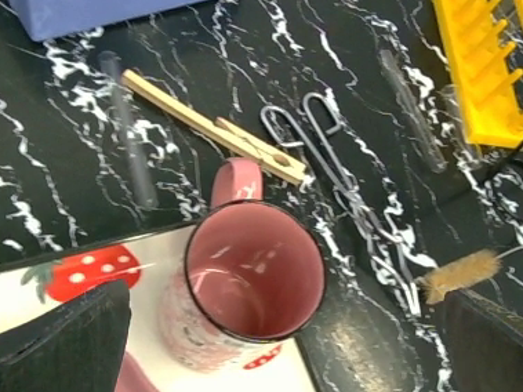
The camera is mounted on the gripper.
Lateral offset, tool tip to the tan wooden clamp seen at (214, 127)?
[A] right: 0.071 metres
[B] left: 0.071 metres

B

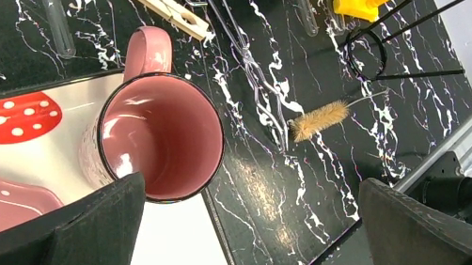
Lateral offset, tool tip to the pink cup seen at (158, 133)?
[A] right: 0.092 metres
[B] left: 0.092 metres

B

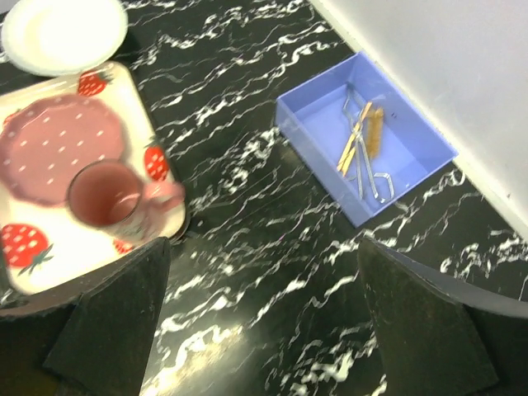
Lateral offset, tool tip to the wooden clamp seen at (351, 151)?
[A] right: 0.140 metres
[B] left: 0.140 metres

A

